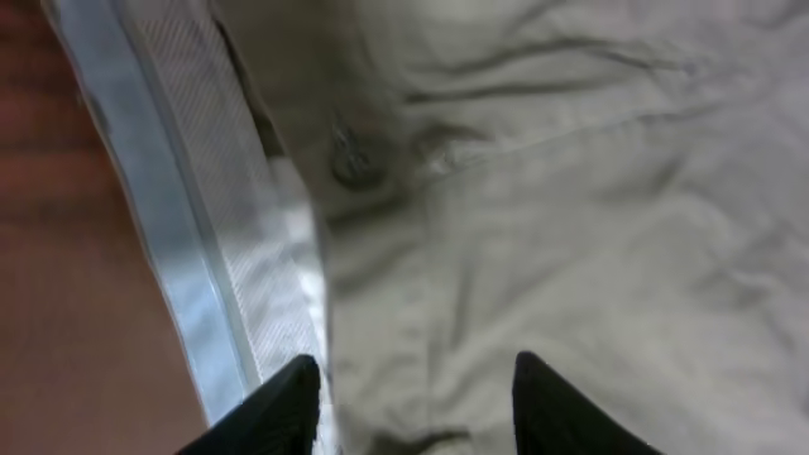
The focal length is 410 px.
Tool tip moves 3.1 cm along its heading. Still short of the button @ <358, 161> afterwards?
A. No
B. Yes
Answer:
B. Yes
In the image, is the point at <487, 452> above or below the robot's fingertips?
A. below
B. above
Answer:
A. below
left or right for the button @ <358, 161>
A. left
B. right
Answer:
A. left
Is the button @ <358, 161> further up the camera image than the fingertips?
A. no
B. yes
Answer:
B. yes
